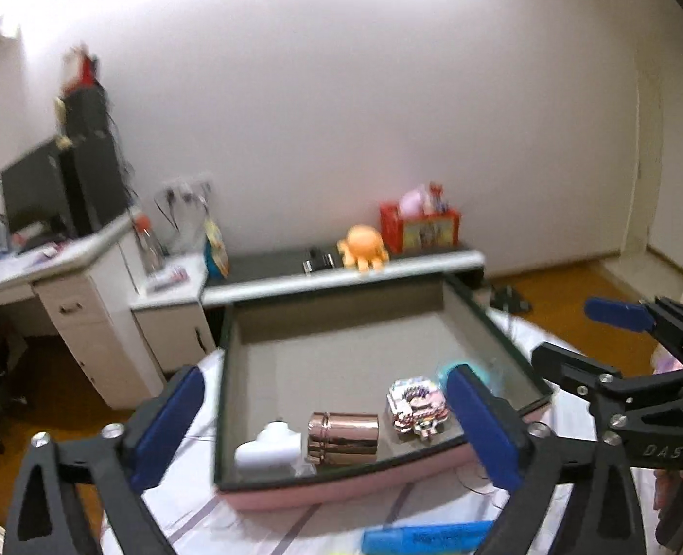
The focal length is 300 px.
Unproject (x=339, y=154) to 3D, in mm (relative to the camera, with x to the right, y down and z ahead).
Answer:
(-3, -532, 1228)

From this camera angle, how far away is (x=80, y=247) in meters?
0.721

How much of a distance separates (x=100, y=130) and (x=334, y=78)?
38.77 inches

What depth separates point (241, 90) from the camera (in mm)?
1002

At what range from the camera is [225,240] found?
1.293 m

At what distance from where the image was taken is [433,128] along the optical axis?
124.8cm

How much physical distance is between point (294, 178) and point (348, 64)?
1.868 ft

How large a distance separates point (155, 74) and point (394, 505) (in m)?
1.481

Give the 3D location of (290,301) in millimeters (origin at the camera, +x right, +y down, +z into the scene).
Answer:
(-62, 30, 361)

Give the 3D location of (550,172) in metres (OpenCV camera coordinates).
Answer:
(1.342, -0.667, 1.487)

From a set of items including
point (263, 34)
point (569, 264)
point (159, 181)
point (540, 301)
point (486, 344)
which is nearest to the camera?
point (486, 344)

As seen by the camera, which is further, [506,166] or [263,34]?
[506,166]

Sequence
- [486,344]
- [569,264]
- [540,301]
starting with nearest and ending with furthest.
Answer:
[486,344] < [540,301] < [569,264]

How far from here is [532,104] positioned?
1.259 m

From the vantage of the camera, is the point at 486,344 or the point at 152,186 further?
the point at 152,186

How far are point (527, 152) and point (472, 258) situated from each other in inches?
33.65

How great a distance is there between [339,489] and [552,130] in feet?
6.813

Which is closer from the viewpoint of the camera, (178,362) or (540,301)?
(178,362)

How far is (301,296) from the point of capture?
0.363 meters

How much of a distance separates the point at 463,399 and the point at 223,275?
1.191 meters

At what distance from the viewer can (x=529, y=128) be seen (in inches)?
52.27

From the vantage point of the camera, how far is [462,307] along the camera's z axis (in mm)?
342

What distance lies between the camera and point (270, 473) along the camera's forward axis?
0.169 meters
